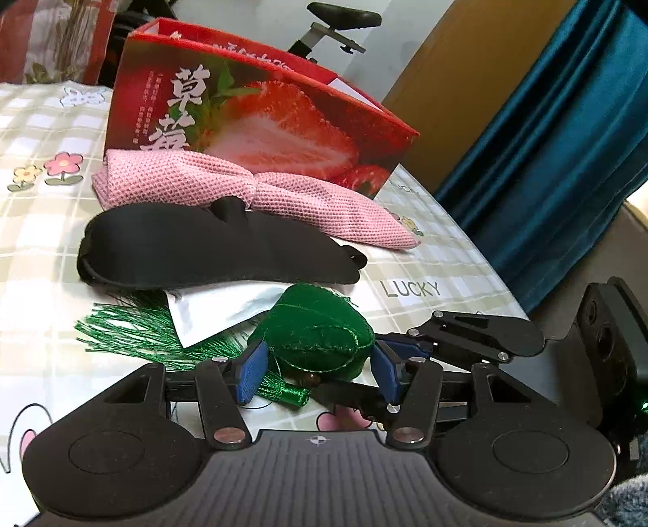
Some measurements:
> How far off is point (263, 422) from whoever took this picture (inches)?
About 6.1in.
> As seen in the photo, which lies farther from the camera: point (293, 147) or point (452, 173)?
Point (452, 173).
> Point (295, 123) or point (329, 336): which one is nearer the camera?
Point (329, 336).
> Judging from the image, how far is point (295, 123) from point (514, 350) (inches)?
About 9.9in.
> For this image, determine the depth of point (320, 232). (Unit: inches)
About 11.3in.
